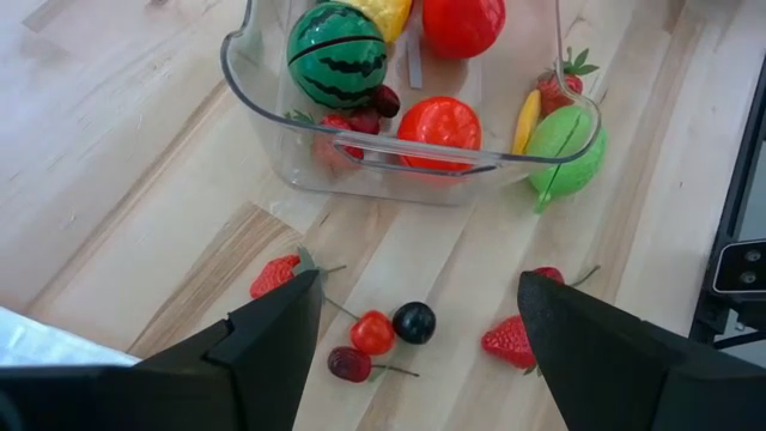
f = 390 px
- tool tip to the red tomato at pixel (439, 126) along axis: 14.0 centimeters.
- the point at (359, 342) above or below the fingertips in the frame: Below.
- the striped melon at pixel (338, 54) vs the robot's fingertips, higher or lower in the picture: Higher.
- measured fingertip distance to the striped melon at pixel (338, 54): 15.7 centimeters.
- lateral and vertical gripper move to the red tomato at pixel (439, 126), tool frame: Right 2.1 centimeters, up 2.8 centimeters.
